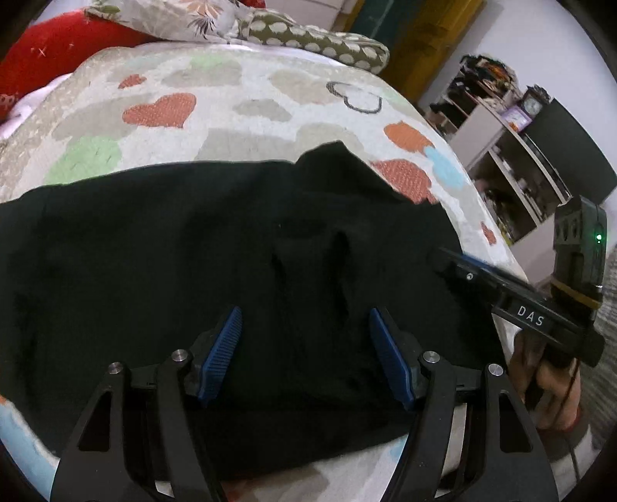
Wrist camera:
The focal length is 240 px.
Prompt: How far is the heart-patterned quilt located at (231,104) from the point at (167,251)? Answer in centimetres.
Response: approx 21.4 cm

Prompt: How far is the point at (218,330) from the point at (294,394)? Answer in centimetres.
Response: approx 5.3 cm

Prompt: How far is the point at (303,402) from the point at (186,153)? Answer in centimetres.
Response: approx 20.3 cm

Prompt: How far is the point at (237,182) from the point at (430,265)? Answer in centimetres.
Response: approx 14.9 cm

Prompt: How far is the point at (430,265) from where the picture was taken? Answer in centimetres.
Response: The camera is 16.3 cm from the point at (430,265).

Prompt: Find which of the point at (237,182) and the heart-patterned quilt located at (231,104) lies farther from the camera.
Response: The heart-patterned quilt located at (231,104) is further.

